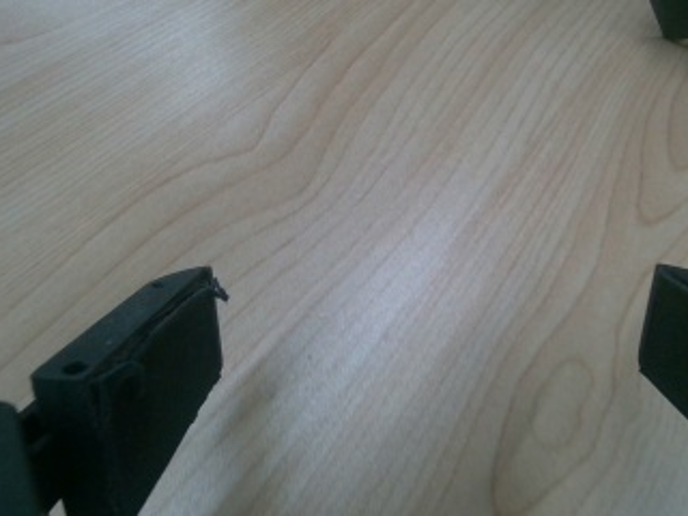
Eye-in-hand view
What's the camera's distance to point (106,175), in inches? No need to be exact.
6 inches.

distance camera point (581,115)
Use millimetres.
162 millimetres.

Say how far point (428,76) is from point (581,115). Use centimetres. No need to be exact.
6 centimetres.

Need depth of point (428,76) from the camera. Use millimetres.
172 millimetres.

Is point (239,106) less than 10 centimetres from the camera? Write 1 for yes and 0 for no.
0

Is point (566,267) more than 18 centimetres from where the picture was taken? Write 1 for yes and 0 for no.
0

